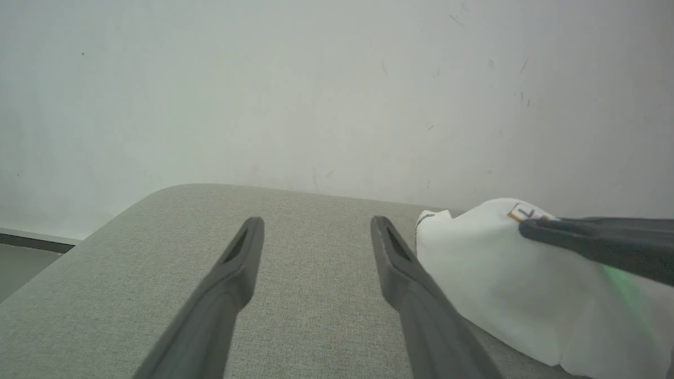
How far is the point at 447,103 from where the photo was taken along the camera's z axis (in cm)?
56.5

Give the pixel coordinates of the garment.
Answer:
(496,293)

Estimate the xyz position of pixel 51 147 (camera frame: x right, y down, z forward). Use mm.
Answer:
(-748, -110, 663)

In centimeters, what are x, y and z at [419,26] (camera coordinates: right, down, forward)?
(15.4, -30.4, 50.8)

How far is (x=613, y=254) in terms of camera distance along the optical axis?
137mm

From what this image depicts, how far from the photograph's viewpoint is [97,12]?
51.7 cm

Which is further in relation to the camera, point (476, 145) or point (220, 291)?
point (476, 145)

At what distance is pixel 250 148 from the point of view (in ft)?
2.09

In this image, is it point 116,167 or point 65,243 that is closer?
point 116,167

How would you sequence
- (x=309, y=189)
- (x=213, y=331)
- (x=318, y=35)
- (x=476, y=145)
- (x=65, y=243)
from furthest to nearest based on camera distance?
(x=65, y=243) > (x=309, y=189) > (x=476, y=145) > (x=318, y=35) > (x=213, y=331)

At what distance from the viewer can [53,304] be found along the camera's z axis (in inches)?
9.72

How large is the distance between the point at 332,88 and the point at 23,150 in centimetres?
85.4

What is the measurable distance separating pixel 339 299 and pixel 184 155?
0.57 metres

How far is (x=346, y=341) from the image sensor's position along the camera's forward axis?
234 mm

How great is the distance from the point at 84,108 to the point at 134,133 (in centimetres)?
12.8

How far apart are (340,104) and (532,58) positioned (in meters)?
0.38

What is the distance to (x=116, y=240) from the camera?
0.34 metres

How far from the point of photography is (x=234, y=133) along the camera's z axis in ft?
2.04
